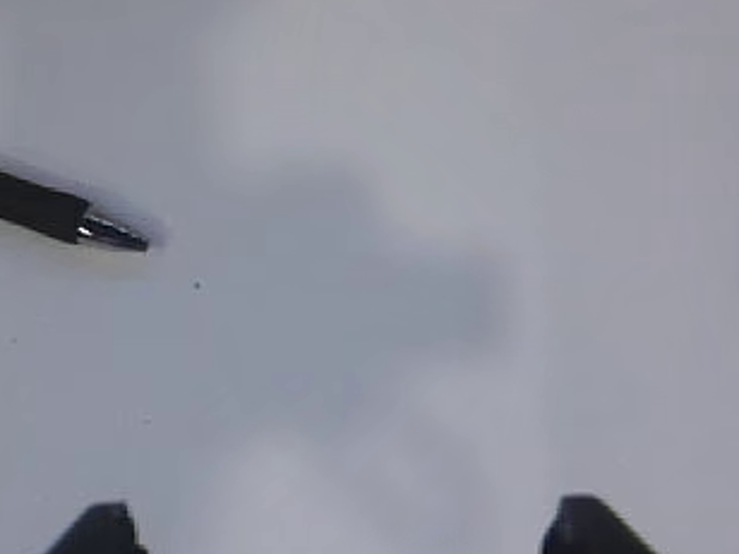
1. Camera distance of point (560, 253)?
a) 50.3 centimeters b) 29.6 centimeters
b)
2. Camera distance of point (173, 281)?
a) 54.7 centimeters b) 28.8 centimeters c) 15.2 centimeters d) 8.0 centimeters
b)
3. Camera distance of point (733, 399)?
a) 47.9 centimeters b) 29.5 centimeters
b)
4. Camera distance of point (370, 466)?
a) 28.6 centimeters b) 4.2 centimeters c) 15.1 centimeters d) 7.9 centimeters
a)
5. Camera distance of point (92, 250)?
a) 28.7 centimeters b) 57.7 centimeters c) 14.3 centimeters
a)
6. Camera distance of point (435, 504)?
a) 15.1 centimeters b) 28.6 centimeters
b)
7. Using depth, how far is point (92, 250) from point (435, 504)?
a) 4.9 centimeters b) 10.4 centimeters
b)
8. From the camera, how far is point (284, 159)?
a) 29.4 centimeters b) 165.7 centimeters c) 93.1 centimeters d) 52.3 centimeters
a)
